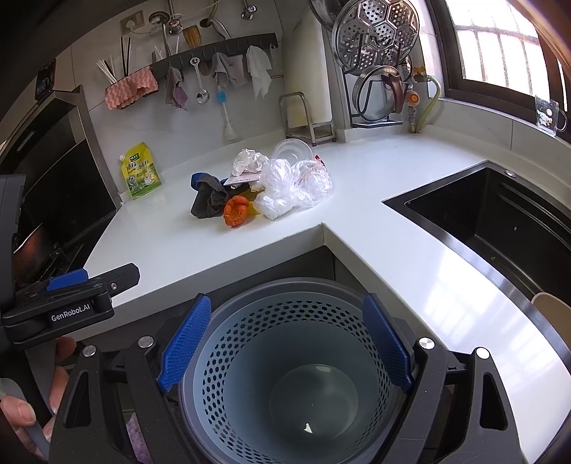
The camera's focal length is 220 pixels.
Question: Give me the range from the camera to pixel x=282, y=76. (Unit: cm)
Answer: 60.9 cm

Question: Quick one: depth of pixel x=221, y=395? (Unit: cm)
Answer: 26.4 cm

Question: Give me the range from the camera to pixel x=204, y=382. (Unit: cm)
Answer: 24.3 cm

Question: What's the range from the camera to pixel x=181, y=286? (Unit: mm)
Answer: 251 mm

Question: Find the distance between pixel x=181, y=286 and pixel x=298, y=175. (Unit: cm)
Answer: 22.5 cm

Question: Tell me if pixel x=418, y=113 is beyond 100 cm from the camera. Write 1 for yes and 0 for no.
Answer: 0

